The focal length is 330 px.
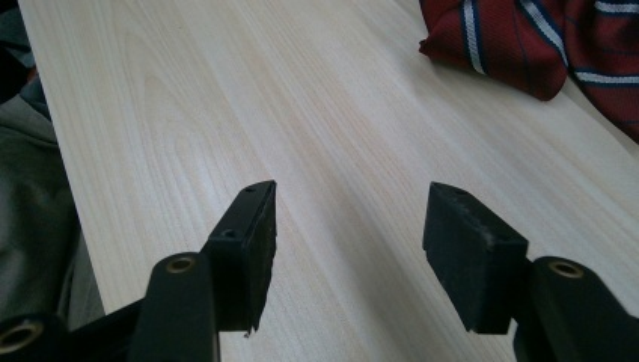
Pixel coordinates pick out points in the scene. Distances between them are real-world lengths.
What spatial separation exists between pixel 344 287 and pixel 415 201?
50 millimetres

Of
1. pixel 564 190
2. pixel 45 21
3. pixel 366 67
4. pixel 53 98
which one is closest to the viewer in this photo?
pixel 564 190

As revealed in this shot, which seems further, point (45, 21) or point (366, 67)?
point (45, 21)

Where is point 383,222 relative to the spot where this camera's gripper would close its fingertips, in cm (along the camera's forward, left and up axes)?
(3.7, -2.1, -1.0)

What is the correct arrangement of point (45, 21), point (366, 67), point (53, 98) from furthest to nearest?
point (45, 21) > point (53, 98) > point (366, 67)

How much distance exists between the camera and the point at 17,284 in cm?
21.6

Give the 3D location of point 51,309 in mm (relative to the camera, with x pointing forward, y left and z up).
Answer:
(230, 189, -91)

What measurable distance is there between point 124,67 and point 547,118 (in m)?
0.240

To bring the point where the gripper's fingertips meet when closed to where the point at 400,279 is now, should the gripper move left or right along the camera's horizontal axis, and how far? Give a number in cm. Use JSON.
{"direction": "right", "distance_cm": 2.6}

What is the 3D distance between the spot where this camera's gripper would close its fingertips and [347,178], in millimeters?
47

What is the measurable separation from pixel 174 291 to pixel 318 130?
4.75 inches

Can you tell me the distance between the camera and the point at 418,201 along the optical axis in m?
0.149

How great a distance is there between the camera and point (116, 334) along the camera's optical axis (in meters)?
0.064

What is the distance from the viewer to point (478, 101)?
157 mm

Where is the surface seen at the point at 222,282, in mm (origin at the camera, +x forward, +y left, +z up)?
(74, 22, -23)

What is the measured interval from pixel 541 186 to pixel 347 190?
84 millimetres

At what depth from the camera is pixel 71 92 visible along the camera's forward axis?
211 mm

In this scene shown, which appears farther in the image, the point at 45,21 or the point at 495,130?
the point at 45,21

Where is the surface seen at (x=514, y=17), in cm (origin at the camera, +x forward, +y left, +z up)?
(13.6, -8.2, 6.9)

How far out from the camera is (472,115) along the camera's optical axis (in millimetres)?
155

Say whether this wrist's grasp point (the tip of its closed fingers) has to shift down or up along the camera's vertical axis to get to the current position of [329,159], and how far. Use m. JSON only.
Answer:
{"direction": "up", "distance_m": 0.020}

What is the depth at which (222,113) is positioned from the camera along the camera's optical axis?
183mm

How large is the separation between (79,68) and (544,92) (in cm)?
27.1

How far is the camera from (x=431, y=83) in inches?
6.45

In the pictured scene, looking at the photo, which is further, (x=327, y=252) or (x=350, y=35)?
(x=350, y=35)

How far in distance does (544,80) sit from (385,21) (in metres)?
0.085

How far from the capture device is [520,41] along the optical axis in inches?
5.37
